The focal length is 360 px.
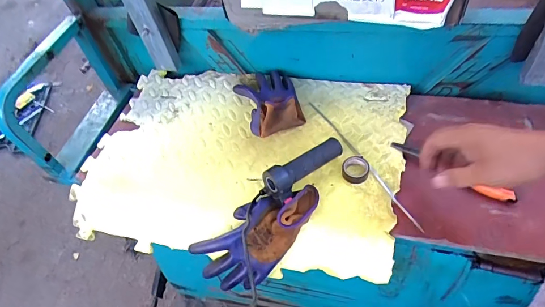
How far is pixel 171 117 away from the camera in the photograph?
740 millimetres

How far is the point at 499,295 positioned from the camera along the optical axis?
22.87 inches

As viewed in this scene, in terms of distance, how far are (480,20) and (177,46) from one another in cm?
56.3

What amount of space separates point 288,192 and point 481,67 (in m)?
0.416

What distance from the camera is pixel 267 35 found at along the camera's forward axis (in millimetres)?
667

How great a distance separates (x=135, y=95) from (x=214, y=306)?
55.8 cm

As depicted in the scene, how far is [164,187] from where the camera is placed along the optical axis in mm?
658

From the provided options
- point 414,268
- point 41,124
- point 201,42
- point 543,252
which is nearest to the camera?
point 543,252

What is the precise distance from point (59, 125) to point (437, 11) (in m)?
1.836

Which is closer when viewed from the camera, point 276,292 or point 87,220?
point 87,220

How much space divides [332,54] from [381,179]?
0.267m

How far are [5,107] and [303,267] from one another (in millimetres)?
569

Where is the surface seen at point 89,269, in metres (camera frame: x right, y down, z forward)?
(-0.690, 0.438, 1.348)

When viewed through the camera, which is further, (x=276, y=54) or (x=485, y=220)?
(x=276, y=54)

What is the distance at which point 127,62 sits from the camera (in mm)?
846

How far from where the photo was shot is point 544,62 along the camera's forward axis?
563 millimetres

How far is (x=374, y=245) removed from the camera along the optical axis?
1.798 ft

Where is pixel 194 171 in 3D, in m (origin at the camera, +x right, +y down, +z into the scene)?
(-0.144, 0.034, 0.658)

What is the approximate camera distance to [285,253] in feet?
1.855

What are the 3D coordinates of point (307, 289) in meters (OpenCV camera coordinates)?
(0.073, 0.279, 0.737)

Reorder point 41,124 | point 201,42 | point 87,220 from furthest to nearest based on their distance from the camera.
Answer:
point 41,124, point 201,42, point 87,220

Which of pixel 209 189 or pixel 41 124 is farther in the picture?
pixel 41 124

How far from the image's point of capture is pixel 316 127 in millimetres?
681
